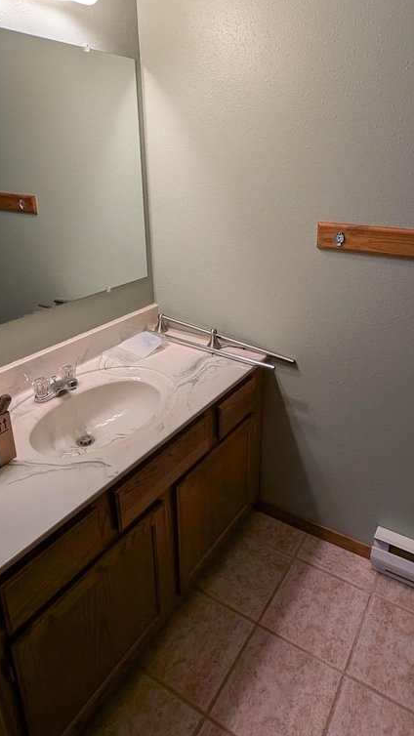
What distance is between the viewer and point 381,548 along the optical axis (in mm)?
1638

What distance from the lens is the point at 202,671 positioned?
4.84 ft

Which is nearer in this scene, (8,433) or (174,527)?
(8,433)

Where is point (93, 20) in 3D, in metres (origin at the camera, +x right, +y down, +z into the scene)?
(-0.36, -1.09, 1.32)

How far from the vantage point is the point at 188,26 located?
1332 millimetres

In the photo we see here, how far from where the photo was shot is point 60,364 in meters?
1.53

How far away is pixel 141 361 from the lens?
1.60 m

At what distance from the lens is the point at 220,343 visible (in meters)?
1.70

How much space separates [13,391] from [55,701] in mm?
759

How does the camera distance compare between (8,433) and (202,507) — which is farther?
(202,507)

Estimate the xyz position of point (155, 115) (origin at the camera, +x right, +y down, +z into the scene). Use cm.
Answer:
(-18, -90, 153)

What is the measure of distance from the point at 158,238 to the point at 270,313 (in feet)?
1.77

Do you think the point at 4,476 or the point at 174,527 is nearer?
the point at 4,476

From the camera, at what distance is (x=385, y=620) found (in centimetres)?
156

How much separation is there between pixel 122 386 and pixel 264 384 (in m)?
0.52

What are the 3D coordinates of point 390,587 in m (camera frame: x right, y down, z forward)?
(0.65, 0.75, 1.65)

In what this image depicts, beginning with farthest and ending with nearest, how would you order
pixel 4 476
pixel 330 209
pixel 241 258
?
pixel 241 258 > pixel 330 209 > pixel 4 476

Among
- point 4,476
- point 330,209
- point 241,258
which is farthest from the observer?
point 241,258

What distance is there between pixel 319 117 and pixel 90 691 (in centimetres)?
163

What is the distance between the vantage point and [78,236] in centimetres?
149

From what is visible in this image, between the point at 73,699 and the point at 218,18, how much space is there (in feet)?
6.15

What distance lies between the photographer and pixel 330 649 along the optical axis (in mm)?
1495

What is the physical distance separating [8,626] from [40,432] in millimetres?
472
